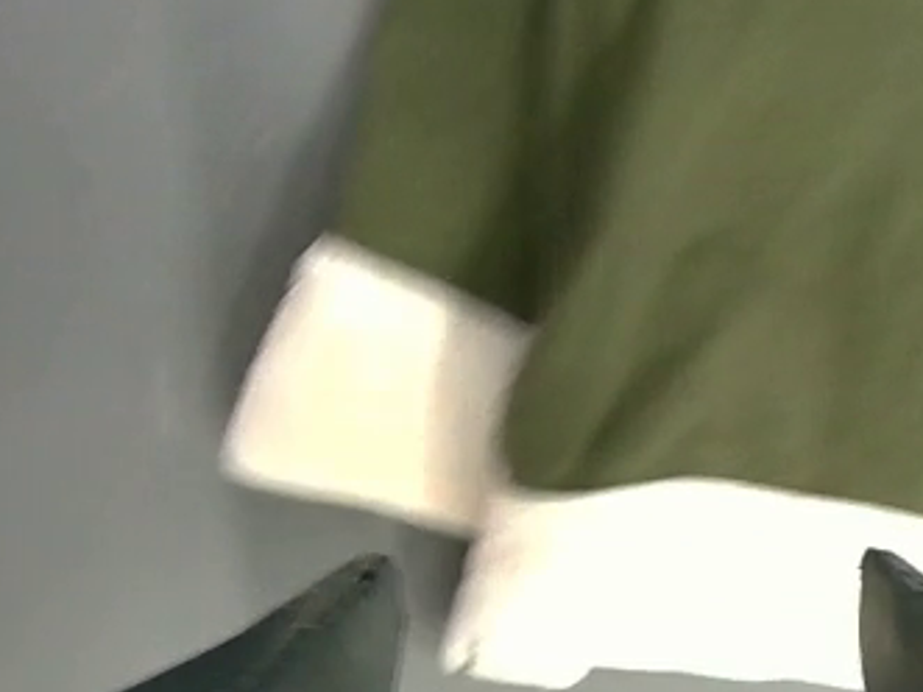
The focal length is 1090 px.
How far do the fingertips need to slide left or right to match up with the cloth located at (765,59)?
Should be 0.025 m right.
Quick check: fingertips to the cloth located at (765,59), along the approach axis, how far?
0.097 m ahead.
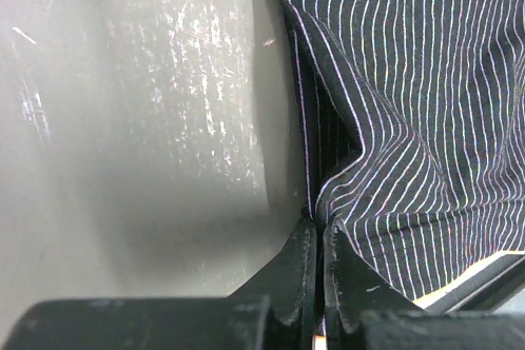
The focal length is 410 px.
How far do the fingertips need to slide left or right to match up with the cloth located at (431,26)?
Should be 0.042 m right.
Quick check: fingertips to the cloth located at (431,26), along the approach axis, how far?
0.064 m ahead.
